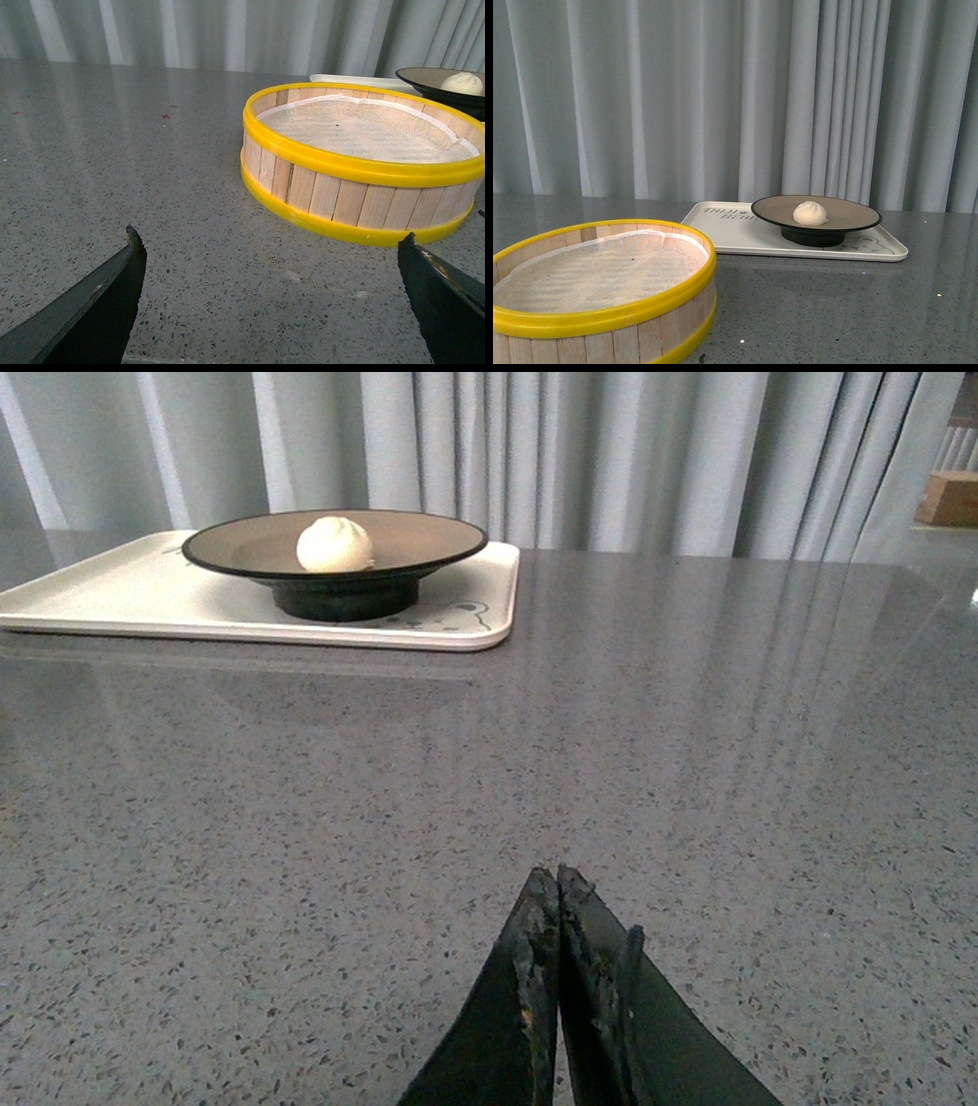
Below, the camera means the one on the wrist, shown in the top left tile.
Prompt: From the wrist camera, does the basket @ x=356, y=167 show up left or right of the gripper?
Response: right

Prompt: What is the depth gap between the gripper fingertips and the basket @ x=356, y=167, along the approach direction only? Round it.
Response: roughly 10 cm

